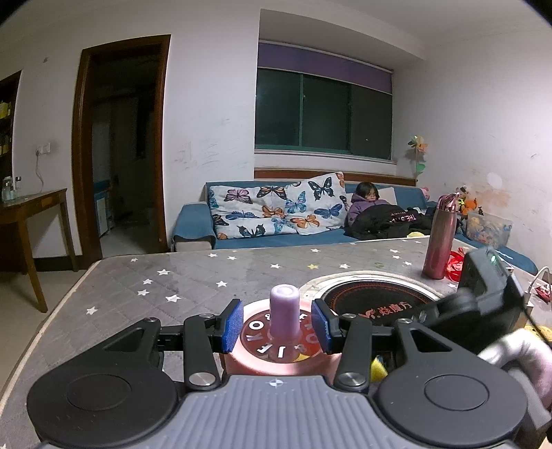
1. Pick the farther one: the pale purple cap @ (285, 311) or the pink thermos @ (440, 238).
Probably the pink thermos.
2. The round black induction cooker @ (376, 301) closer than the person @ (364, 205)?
yes
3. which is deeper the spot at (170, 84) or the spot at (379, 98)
The spot at (379, 98) is deeper.
